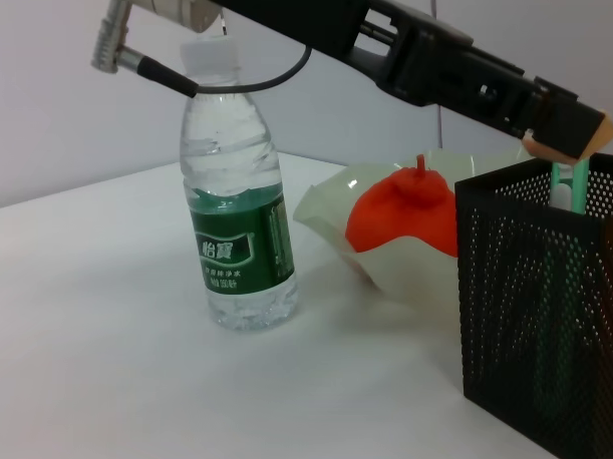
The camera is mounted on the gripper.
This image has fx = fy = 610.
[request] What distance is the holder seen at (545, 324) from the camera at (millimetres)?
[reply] ~238 millimetres.
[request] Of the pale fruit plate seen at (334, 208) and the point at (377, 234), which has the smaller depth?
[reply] The point at (377, 234).
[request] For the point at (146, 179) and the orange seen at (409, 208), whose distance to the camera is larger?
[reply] The point at (146, 179).
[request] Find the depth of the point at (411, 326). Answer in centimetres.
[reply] ~37.2 centimetres.
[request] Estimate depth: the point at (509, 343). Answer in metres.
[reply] ~0.259 metres.
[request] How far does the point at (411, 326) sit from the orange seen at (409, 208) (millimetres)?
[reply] ~84 millimetres.
